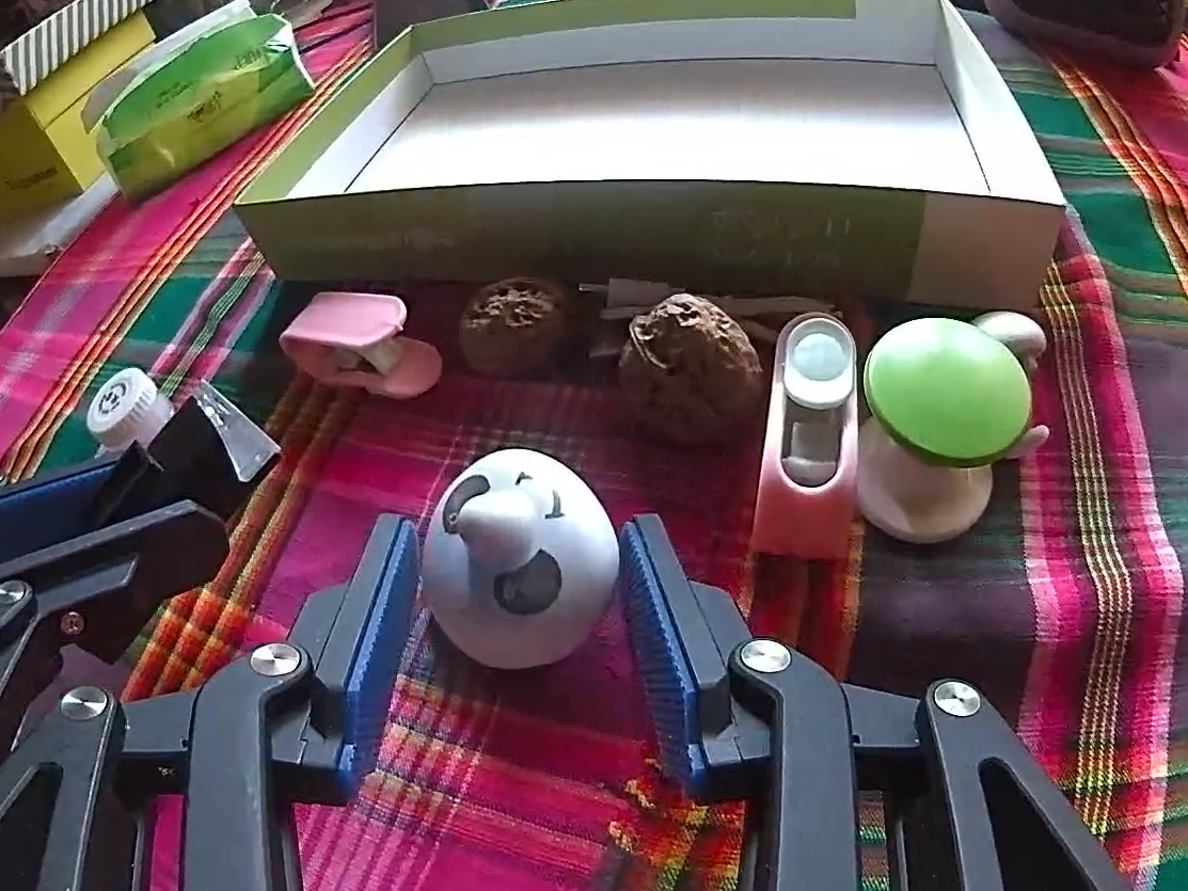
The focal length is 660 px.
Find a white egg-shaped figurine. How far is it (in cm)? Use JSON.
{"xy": [518, 560], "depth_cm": 10.6}
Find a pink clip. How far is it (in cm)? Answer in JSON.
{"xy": [358, 347], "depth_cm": 15.7}
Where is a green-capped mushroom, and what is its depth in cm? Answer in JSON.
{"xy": [945, 400], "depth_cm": 9.5}
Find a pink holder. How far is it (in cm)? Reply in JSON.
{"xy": [811, 443], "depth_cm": 11.1}
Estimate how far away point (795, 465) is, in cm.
11.0
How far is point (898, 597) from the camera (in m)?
0.103
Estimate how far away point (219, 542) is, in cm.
12.3
